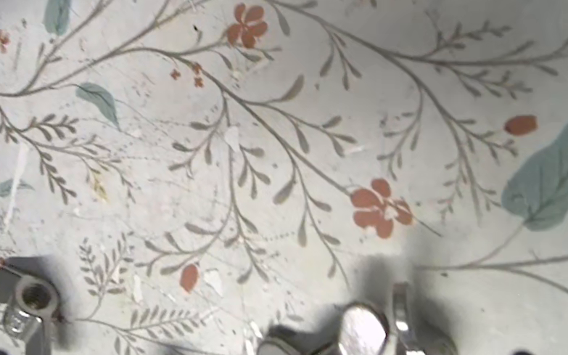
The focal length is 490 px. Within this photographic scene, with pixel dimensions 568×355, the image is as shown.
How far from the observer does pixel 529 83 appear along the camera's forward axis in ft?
0.478

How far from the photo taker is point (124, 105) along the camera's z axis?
0.644ft

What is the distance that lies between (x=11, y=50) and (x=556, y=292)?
23.0cm

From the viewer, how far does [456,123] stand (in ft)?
0.507

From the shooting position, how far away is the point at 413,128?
0.523 feet

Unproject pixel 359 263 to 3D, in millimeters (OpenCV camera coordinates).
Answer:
(25, 26, 173)

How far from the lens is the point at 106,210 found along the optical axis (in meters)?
0.207

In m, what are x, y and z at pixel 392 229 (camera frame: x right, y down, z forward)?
(0.035, 0.014, 0.167)

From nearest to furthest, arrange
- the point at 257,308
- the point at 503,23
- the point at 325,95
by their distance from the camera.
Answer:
1. the point at 503,23
2. the point at 325,95
3. the point at 257,308

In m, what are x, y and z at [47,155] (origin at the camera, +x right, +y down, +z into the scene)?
(-0.106, -0.010, 0.215)

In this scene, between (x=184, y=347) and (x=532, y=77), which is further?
(x=184, y=347)

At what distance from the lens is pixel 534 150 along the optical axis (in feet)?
0.487

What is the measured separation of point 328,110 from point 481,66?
0.050m

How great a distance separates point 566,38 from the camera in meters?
0.140

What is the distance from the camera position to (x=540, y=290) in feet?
0.509

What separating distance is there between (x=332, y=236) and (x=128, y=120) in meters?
0.093

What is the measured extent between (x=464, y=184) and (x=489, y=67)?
35mm

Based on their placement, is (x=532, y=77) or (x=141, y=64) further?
(x=141, y=64)

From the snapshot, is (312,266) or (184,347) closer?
(312,266)

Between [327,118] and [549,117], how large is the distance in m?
0.067

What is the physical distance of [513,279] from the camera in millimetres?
157

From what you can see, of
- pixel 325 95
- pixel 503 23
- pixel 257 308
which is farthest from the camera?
pixel 257 308

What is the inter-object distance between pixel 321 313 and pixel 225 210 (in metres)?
0.048
